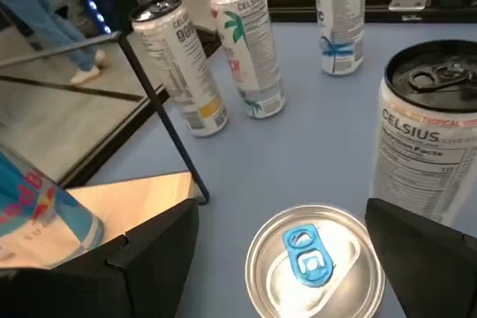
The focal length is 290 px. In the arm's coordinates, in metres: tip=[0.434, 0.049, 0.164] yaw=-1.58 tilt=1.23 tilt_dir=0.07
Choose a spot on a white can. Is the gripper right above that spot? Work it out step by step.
White can: at (338, 12)
Where the gripper would land: (305, 308)
Error right in the image ≈ 0.085 m
Error up in the image ≈ 0.298 m
Image right, in the arm's axes = (cos(yaw), sin(yaw)) = (cos(-1.58), sin(-1.58)) = (-0.009, -1.000)
Image up, in the arm's axes = (-sin(yaw), cos(yaw)) = (1.000, -0.009)
Move = error right × image right + error up × image up = 0.085 × (-0.009, -1.000) + 0.298 × (1.000, -0.009) = (0.297, -0.088) m
Target = tip + move = (0.434, 0.049) + (0.297, -0.088) = (0.731, -0.039) m
Length of the move = √(0.297² + (-0.088)²) = 0.310 m
Lined up (within 0.02 m)? 0.310 ≥ 0.02, so no
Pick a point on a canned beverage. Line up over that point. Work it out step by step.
Canned beverage: at (452, 84)
Where the gripper would land: (305, 308)
Error right in the image ≈ 0.081 m
Error up in the image ≈ 0.046 m
Image right, in the arm's axes = (cos(yaw), sin(yaw)) = (cos(-1.58), sin(-1.58)) = (-0.009, -1.000)
Image up, in the arm's axes = (-sin(yaw), cos(yaw)) = (1.000, -0.009)
Move = error right × image right + error up × image up = 0.081 × (-0.009, -1.000) + 0.046 × (1.000, -0.009) = (0.045, -0.081) m
Target = tip + move = (0.434, 0.049) + (0.045, -0.081) = (0.479, -0.032) m
Length of the move = √(0.045² + (-0.081)²) = 0.093 m
Lined up already (within 0.02 m)? 0.093 ≥ 0.02, so no
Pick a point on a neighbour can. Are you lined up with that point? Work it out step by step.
Neighbour can: at (162, 23)
Where the gripper would land: (305, 308)
Error right in the image ≈ -0.095 m
Error up in the image ≈ 0.219 m
Image right, in the arm's axes = (cos(yaw), sin(yaw)) = (cos(-1.58), sin(-1.58)) = (-0.009, -1.000)
Image up, in the arm's axes = (-sin(yaw), cos(yaw)) = (1.000, -0.009)
Move = error right × image right + error up × image up = -0.095 × (-0.009, -1.000) + 0.219 × (1.000, -0.009) = (0.220, 0.093) m
Target = tip + move = (0.434, 0.049) + (0.220, 0.093) = (0.654, 0.142) m
Length of the move = √(0.220² + 0.093²) = 0.239 m
Lined up (within 0.02 m)? 0.239 ≥ 0.02, so no
